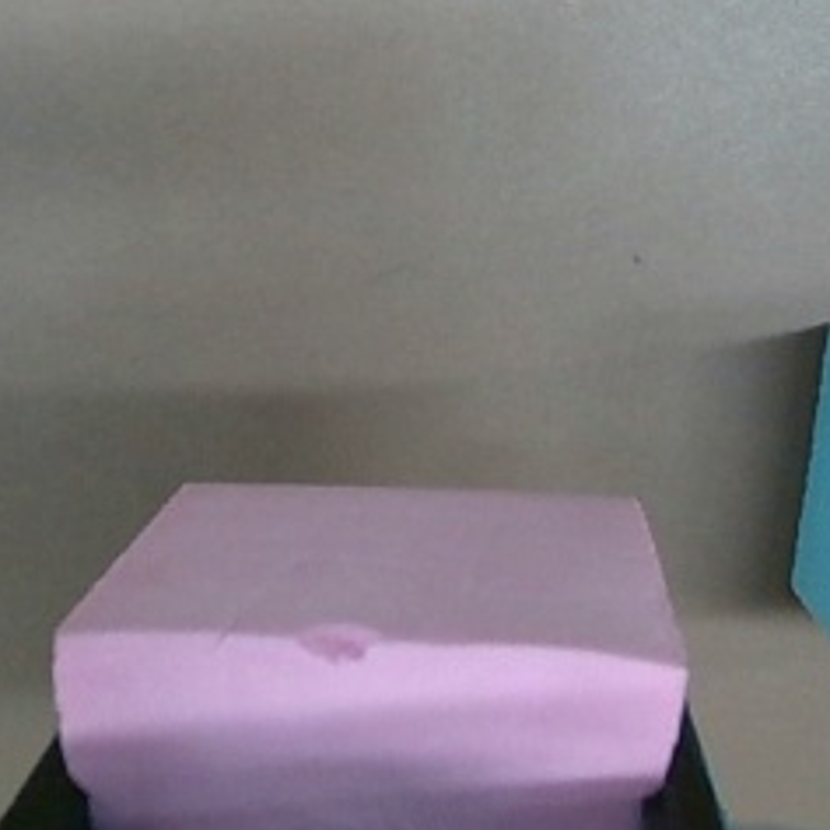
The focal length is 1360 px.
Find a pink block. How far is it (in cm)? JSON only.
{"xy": [372, 719], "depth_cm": 12.9}
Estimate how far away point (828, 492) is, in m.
0.275
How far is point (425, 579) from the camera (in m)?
0.146
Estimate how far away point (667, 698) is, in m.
0.128
